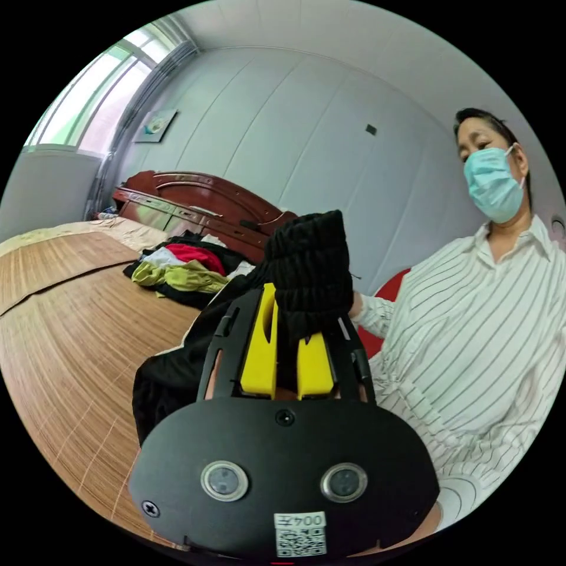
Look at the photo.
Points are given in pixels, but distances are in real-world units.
Euclidean distance the spot at (259, 160) to the spot at (244, 209) - 0.5 m
the spot at (358, 233) vs the spot at (190, 225) depth delta - 0.4 m
measured distance the spot at (228, 423) to the spot at (336, 147) - 2.0 m
distance camera to the spot at (336, 147) - 1.3 m
